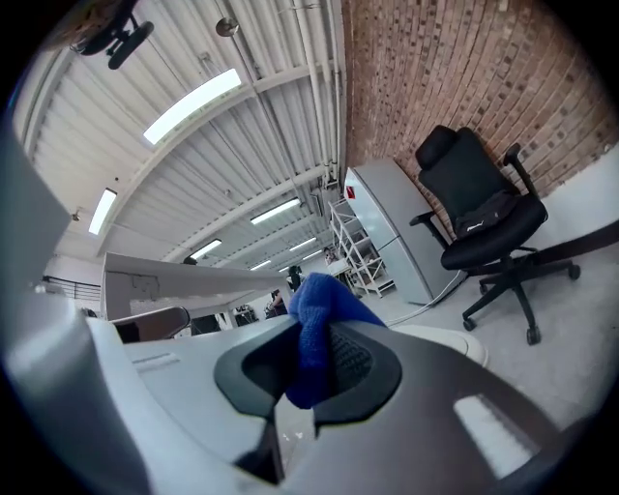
- farthest of point (x=301, y=169) and point (x=443, y=218): Point (x=301, y=169)
- depth separation point (x=377, y=192) to point (x=308, y=114): 0.60 meters
- point (x=241, y=159) observed depth: 2.08 meters
- point (x=180, y=195) depth estimate: 2.03 meters
- depth reading for point (x=180, y=212): 2.32 meters
- spatial distance point (x=180, y=212) to point (x=308, y=114): 2.99 meters
- range point (x=241, y=159) to point (x=377, y=192): 2.18 meters
